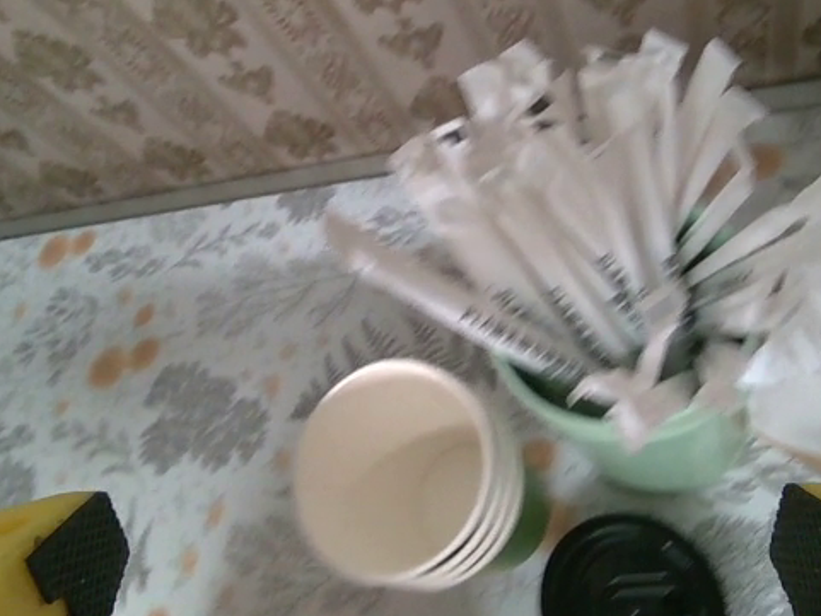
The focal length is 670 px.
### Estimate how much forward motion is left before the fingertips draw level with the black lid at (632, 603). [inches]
6.3 inches

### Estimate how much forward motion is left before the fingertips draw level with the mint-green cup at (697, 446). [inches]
5.8 inches

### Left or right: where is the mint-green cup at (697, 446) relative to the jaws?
Right

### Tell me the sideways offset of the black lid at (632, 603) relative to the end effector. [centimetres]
Right by 9.6 centimetres

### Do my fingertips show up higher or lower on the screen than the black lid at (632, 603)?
Higher

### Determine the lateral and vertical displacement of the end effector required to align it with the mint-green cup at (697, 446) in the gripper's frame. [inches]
Right by 4.2 inches, down by 4.5 inches

